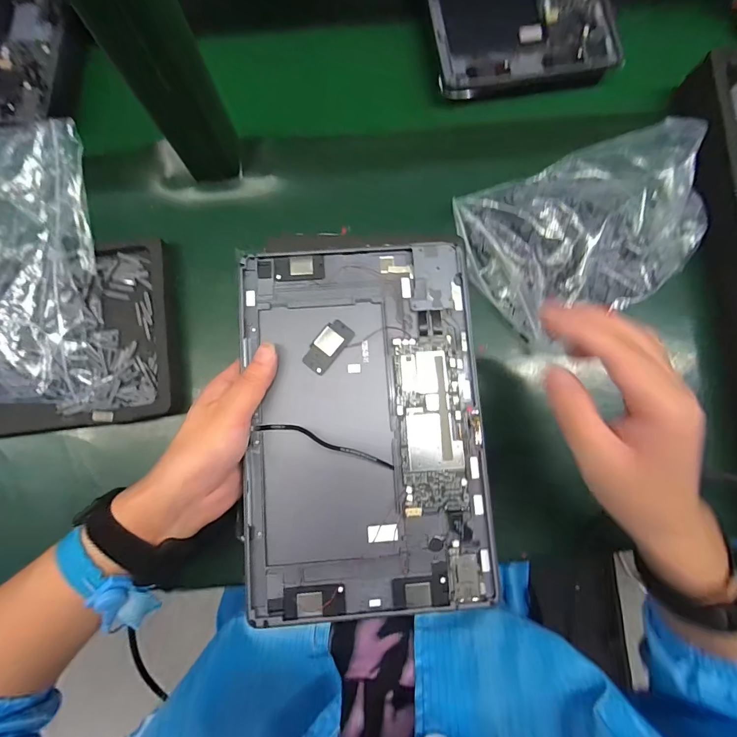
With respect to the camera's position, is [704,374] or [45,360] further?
[704,374]

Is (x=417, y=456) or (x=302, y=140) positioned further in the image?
(x=302, y=140)

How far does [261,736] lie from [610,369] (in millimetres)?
271

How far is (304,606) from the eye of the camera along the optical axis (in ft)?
0.85

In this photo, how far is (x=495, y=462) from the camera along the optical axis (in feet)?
1.19

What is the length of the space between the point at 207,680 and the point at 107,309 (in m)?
0.29

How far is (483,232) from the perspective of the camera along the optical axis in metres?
0.35

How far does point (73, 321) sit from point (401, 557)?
315 mm

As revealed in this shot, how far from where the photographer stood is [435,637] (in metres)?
0.30

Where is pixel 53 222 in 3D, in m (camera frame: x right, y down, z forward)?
(-0.258, -0.120, 0.322)

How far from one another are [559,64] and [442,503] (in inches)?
16.01

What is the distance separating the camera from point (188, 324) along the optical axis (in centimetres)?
35.3

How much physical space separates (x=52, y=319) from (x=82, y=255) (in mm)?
60

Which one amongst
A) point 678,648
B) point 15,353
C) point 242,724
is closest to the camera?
point 242,724

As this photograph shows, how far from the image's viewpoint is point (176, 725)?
205 millimetres

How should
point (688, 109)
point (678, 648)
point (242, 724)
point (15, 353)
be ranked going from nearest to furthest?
point (242, 724)
point (678, 648)
point (15, 353)
point (688, 109)

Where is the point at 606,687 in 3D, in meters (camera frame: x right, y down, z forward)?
(0.153, 0.205, 0.252)

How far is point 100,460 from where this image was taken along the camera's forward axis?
34.4 cm

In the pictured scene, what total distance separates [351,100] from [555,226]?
0.22 metres

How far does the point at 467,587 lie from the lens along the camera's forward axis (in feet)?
0.86

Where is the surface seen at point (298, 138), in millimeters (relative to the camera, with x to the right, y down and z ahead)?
(-64, -212, 362)

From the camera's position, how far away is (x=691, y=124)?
1.026ft
